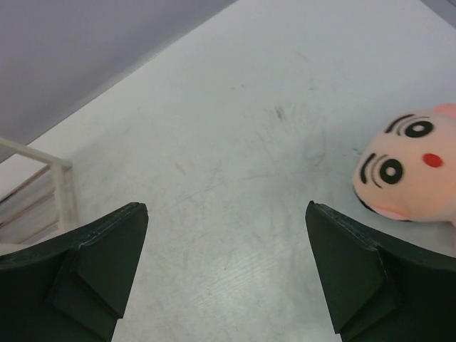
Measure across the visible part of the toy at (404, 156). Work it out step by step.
Actual span ≈ 9.9 cm
Endpoints: (404, 114), (404, 220)
Span in the image = 220 - 114 = 106 px
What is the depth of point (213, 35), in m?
0.49
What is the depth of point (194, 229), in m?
0.39
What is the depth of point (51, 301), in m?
0.07
